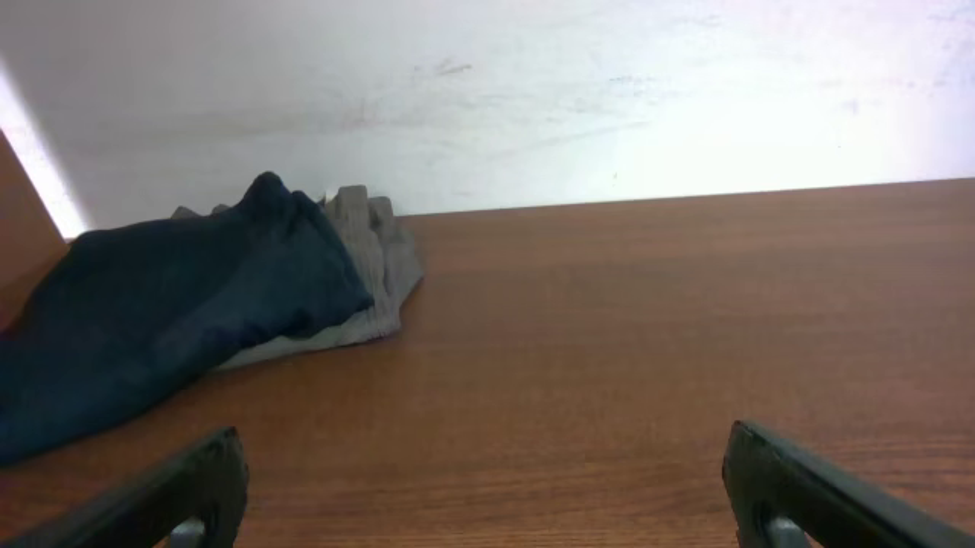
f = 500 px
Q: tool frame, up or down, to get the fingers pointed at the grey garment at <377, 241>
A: down
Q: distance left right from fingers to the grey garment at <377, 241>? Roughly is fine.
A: left 11cm
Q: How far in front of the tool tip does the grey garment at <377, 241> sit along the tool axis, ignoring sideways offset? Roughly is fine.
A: 39cm
